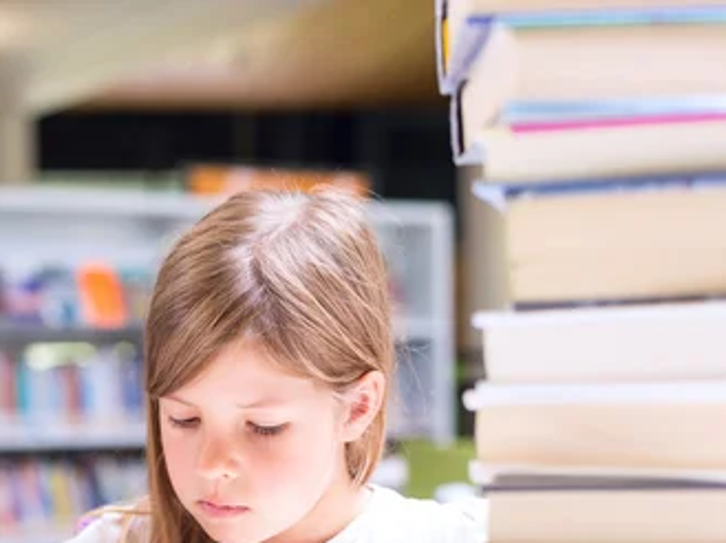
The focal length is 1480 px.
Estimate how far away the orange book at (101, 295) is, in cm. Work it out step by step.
Edge pixels: (101, 263), (101, 328)
True span ≈ 21.7 cm
Apparent span = 328 - 263 = 65 px
Depth = focal length · true span / apparent span = 1480 · 21.7 / 65 = 494.1 cm
